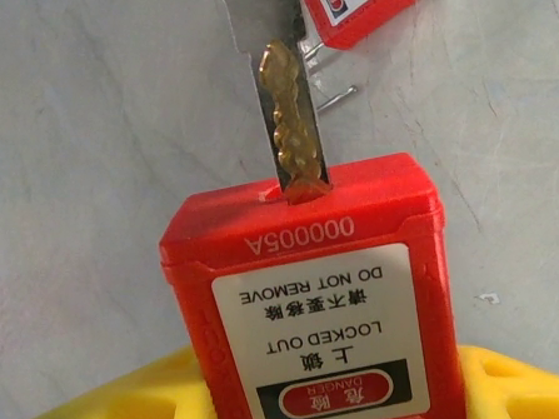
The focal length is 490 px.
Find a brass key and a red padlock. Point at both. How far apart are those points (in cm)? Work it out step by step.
Brass key: at (290, 131), depth: about 6.6 cm
Red padlock: at (327, 314), depth: about 6.7 cm
Gap across the image: about 2.5 cm
Depth gap = 6.7 - 6.6 = 0.1 cm
Total distance = sqrt(gap across the image^2 + depth gap^2) = sqrt(2.5^2 + 0.1^2) = 2.5 cm
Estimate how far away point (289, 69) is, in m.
0.064
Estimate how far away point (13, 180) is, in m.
0.431
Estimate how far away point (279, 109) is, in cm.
6.5
